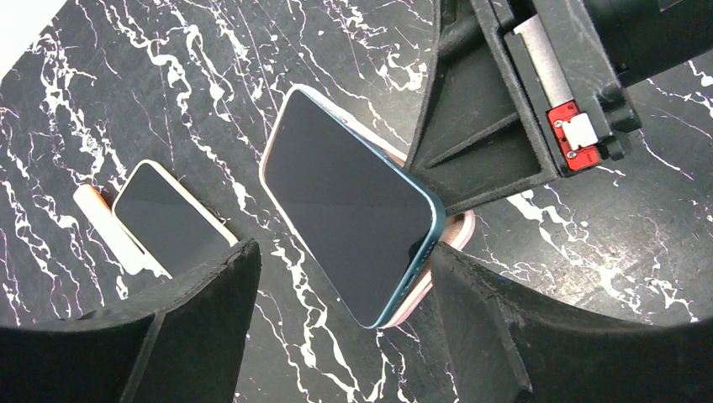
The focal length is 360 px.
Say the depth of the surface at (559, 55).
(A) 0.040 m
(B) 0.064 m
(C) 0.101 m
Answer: (C) 0.101 m
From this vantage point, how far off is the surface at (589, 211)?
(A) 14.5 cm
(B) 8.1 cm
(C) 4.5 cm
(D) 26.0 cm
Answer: (D) 26.0 cm
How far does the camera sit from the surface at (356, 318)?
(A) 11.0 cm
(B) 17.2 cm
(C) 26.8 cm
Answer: (B) 17.2 cm
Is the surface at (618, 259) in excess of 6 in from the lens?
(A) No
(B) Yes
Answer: (B) Yes
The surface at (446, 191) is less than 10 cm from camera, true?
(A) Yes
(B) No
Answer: (B) No
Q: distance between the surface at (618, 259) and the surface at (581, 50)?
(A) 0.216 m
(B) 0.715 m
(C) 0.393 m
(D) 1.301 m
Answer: (A) 0.216 m
